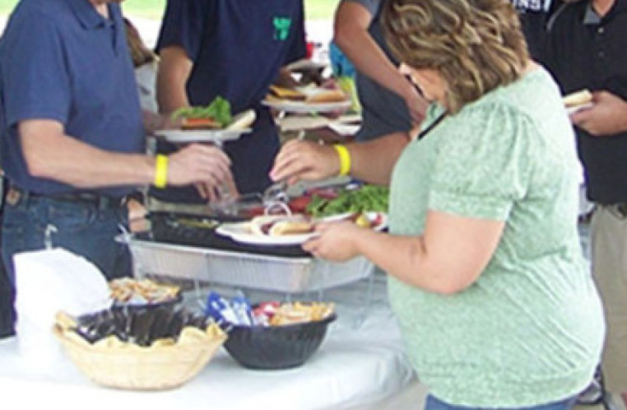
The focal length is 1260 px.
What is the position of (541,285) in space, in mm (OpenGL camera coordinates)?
(354, -125, -1949)

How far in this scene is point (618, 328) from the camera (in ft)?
9.57

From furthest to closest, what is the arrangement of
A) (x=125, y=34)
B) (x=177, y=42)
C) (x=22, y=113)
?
(x=177, y=42) > (x=125, y=34) > (x=22, y=113)

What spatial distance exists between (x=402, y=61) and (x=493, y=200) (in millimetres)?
279

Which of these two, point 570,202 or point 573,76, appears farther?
point 573,76

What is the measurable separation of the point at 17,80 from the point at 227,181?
1.51 feet

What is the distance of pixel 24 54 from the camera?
2.41 metres

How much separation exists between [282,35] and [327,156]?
1.11 metres

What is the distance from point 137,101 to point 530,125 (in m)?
1.07

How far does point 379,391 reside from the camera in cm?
219

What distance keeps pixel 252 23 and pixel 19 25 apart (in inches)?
44.0

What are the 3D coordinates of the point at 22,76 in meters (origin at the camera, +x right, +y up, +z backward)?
(-0.55, 0.24, -2.37)

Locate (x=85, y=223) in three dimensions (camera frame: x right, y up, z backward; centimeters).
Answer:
(-47, -4, -258)

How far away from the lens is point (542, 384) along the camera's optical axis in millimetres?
1961

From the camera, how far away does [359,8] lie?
3540 mm

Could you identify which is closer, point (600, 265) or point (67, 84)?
point (67, 84)

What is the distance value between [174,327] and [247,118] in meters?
1.16

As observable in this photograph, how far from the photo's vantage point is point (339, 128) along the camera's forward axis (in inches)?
163

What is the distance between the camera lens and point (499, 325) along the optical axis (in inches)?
76.2

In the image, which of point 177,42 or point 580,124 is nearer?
point 580,124

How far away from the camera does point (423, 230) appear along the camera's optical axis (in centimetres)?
198

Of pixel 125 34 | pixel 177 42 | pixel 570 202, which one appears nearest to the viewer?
pixel 570 202

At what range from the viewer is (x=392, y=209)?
2.03 metres
